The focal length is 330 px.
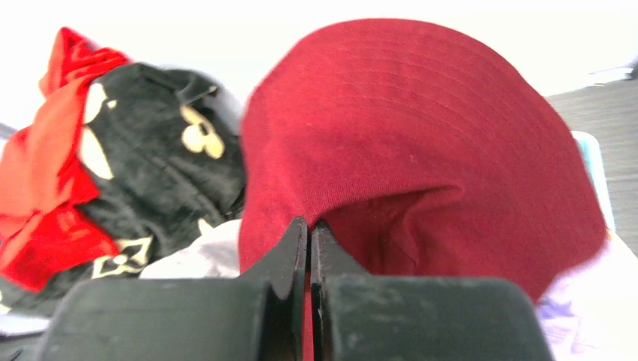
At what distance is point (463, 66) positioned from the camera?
16.7 centimetres

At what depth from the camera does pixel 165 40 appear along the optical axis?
1.642 ft

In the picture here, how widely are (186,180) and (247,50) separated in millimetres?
233

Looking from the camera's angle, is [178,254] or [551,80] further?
[551,80]

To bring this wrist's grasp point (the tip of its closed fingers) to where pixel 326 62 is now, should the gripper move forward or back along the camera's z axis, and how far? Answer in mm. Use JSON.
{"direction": "forward", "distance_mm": 39}

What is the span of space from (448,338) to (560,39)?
57.2 centimetres

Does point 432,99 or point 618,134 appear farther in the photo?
point 618,134

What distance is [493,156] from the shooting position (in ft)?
0.499

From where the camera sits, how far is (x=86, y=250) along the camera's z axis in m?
0.536

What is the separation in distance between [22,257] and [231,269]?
1.241 ft

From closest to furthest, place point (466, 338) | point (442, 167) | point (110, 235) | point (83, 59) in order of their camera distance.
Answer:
point (466, 338) < point (442, 167) < point (83, 59) < point (110, 235)

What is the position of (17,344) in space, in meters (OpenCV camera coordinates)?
(-0.348, 0.188, 0.378)

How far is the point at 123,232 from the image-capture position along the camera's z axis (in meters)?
0.551

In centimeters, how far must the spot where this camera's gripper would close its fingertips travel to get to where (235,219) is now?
53.0

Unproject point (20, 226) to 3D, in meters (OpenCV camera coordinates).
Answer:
(-0.453, 0.064, 0.495)

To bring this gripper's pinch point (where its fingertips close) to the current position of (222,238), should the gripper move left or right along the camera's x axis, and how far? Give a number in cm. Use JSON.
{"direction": "left", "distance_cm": 11.0}

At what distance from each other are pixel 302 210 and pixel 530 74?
0.536m

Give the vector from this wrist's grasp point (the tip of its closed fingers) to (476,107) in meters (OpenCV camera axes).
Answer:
(0.082, -0.056, 0.009)

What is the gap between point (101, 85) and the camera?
478 mm

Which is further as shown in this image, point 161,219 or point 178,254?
point 161,219

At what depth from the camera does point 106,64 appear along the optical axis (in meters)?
0.504

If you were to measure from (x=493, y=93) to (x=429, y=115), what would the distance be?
35 millimetres

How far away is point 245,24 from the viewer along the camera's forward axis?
0.464 metres

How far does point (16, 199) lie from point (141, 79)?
0.866 ft

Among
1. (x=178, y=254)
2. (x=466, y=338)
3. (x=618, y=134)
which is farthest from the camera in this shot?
(x=618, y=134)

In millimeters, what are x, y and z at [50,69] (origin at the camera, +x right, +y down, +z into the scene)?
(-419, -182, 508)

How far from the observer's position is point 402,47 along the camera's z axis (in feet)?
0.581
